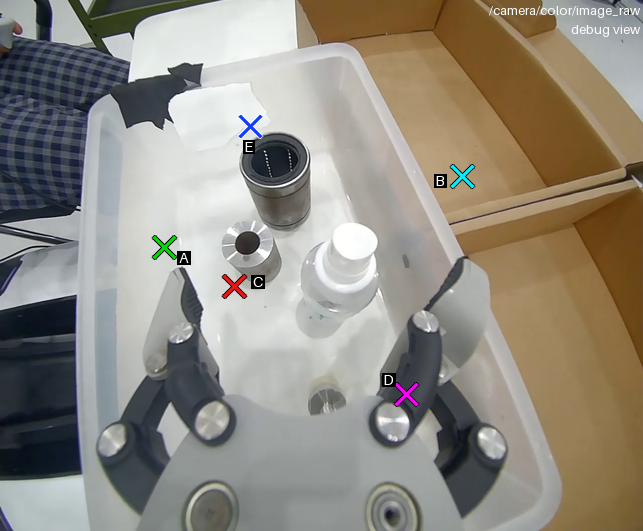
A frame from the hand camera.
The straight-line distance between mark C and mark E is 0.14 metres.
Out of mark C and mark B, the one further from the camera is mark B.
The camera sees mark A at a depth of 0.22 metres.
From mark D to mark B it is 0.25 metres.
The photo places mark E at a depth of 0.20 metres.
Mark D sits 0.07 metres from the camera.
